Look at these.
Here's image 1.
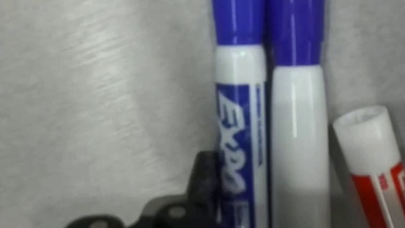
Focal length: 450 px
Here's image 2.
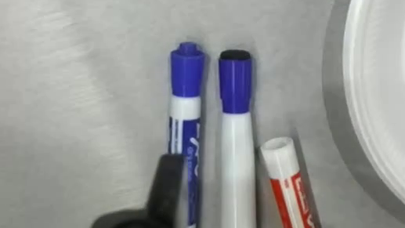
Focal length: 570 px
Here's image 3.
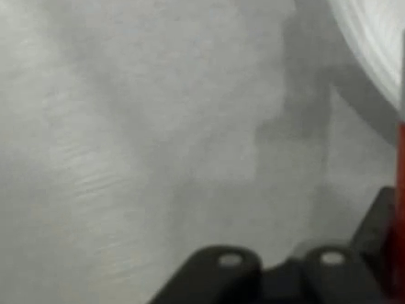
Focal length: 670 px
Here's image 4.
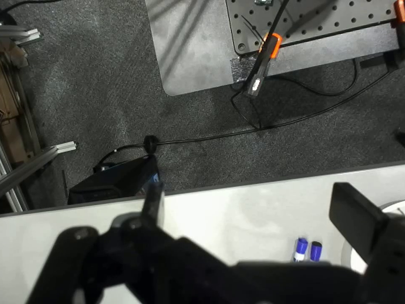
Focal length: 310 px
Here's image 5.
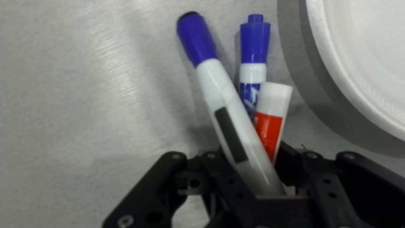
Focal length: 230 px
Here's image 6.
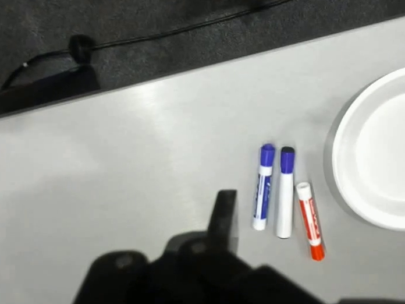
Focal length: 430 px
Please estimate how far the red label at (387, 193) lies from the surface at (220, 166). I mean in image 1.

Roughly 2.2 in.

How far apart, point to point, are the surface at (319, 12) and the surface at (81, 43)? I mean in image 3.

Straight line: 3.4 in.

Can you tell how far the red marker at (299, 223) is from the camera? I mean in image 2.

Depth: 12.7 in.

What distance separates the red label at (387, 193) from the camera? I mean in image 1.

It's about 5.6 in away.

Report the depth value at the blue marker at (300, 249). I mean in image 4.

Roughly 23.3 in from the viewpoint.

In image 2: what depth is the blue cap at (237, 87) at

12.0 in or so.

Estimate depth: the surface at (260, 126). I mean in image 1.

5.7 in, roughly.

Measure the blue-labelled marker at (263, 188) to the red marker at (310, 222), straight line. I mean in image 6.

Just about 3.2 in.

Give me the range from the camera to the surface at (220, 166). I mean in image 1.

Close to 6.0 in.

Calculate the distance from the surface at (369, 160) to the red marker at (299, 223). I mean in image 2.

~2.2 in

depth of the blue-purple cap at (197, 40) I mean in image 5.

About 5.2 in from the camera.

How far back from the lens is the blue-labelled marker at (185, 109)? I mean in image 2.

Approximately 12.3 in.

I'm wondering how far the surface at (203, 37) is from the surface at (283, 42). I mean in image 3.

Roughly 1.2 in in a straight line.

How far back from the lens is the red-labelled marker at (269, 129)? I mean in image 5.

Its depth is about 5.0 in.

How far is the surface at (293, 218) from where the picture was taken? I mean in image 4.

About 23.5 in from the camera.

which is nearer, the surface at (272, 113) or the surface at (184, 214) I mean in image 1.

The nearer one is the surface at (184, 214).

